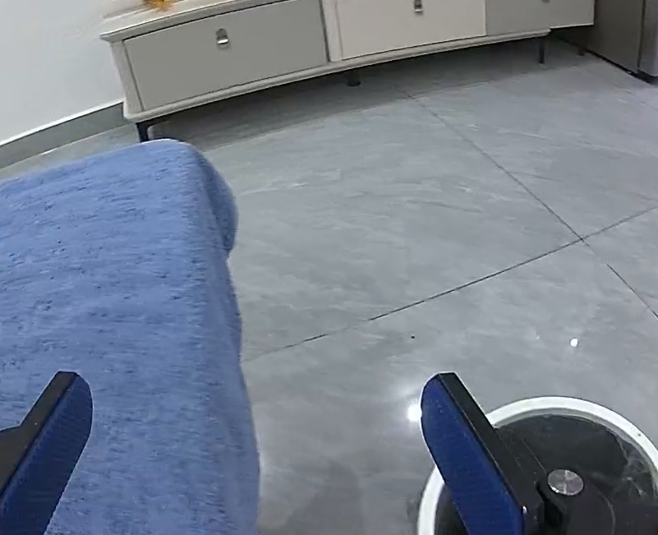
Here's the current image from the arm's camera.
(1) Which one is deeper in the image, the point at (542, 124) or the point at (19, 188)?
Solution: point at (542, 124)
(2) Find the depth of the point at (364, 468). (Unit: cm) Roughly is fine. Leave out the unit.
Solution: 70
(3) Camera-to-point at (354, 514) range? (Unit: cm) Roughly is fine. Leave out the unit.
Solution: 64
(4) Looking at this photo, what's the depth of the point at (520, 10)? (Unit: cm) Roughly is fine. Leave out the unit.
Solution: 160
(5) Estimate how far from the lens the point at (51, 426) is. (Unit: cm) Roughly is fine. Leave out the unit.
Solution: 9
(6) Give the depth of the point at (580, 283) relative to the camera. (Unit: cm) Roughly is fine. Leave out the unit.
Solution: 93
